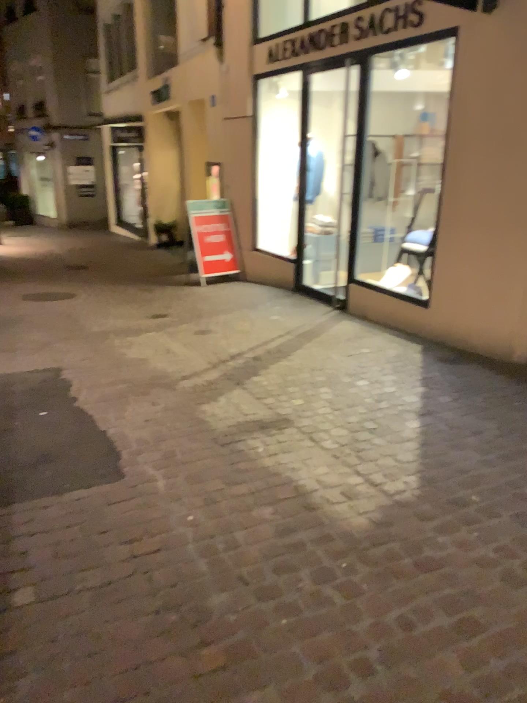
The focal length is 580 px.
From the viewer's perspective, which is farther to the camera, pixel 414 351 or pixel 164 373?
pixel 414 351

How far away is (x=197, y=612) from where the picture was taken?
189 cm

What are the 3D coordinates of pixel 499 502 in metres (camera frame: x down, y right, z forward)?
(0.69, 1.04, 2.52)

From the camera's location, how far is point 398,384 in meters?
3.98

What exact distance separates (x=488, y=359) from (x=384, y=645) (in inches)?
123

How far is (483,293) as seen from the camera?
4.46 meters

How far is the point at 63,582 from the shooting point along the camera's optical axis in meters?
2.03

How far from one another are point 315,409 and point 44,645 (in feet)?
7.09

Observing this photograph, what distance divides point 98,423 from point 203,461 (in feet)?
2.77

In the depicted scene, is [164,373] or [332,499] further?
[164,373]

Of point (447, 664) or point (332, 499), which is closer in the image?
point (447, 664)

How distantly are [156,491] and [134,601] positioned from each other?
0.74 metres

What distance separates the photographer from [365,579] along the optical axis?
6.71 feet

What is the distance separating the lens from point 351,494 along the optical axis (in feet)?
8.59

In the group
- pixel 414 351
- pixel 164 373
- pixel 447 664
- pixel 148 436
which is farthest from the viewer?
pixel 414 351

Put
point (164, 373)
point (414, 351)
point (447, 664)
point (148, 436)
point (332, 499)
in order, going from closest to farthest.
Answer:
1. point (447, 664)
2. point (332, 499)
3. point (148, 436)
4. point (164, 373)
5. point (414, 351)

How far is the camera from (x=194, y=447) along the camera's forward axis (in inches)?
122

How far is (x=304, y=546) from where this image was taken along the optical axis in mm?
2236

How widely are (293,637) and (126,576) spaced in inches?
25.6

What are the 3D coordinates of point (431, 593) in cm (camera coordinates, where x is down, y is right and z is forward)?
(85, 58, 197)

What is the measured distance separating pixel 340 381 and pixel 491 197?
179 cm

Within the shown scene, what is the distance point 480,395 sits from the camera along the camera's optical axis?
12.2 ft

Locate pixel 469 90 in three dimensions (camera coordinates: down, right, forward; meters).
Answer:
(-1.86, 1.52, 4.25)
